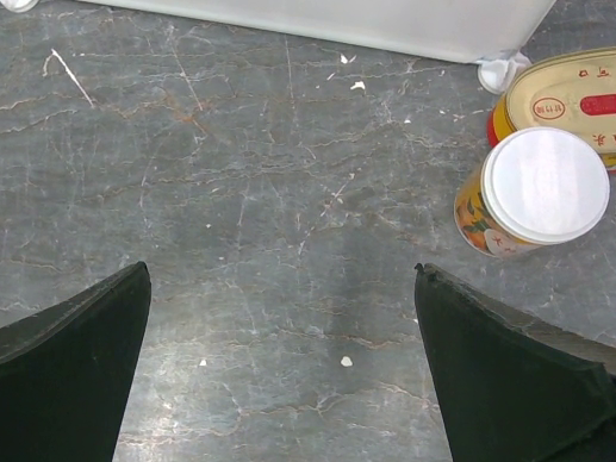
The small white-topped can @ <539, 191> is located 0.177 metres from the end effector's fingertips.
